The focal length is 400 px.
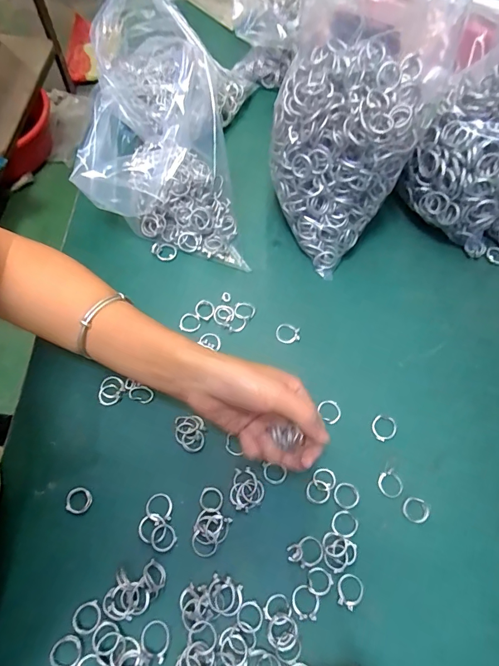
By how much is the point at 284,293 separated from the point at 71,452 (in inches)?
10.35

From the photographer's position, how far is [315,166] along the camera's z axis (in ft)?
1.277

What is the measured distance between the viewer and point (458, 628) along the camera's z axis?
0.992ft

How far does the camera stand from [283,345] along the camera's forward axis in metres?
0.410

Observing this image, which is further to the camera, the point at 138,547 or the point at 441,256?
the point at 441,256

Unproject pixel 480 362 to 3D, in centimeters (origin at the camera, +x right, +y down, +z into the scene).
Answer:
(23.5, 3.1, 41.2)

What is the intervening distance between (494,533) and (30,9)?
281.9 cm

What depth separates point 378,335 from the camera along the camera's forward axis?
0.414 meters

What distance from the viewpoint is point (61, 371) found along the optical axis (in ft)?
1.218

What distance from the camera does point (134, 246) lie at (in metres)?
0.455

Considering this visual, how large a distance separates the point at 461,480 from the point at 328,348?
166 millimetres

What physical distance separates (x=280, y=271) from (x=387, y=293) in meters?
0.119

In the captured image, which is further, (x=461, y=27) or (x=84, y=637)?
(x=461, y=27)

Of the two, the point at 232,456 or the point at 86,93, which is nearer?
the point at 232,456

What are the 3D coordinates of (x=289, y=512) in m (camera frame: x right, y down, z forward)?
(0.034, 0.152, 0.332)

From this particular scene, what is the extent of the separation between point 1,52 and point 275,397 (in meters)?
1.754

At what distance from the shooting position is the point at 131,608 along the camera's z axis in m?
0.289

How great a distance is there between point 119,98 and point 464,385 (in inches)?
18.88

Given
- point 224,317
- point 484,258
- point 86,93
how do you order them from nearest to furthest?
point 224,317 < point 484,258 < point 86,93

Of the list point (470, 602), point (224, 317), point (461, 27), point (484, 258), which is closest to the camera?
point (470, 602)

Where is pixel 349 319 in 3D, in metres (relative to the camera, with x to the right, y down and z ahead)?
(0.105, -0.013, 0.423)

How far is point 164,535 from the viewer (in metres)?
0.316

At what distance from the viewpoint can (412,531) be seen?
1.089 ft
